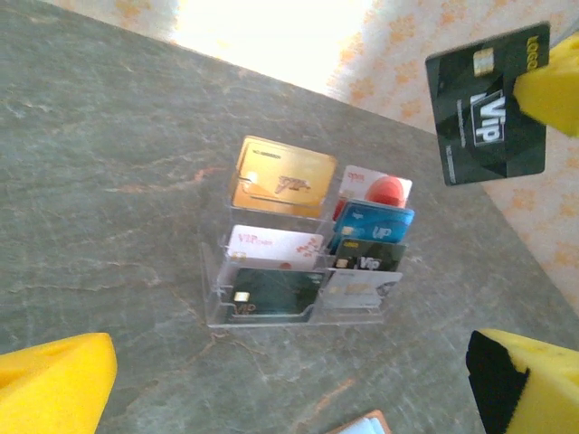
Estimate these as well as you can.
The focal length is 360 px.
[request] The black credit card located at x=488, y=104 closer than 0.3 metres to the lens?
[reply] Yep.
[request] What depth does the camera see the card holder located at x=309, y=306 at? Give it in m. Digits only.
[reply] 0.329
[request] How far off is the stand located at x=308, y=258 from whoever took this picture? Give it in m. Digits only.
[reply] 0.320
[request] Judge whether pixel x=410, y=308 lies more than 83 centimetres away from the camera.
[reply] Nope.
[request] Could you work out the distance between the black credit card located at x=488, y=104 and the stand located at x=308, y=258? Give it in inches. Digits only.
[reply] 7.3
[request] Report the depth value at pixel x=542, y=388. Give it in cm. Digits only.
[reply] 6.6
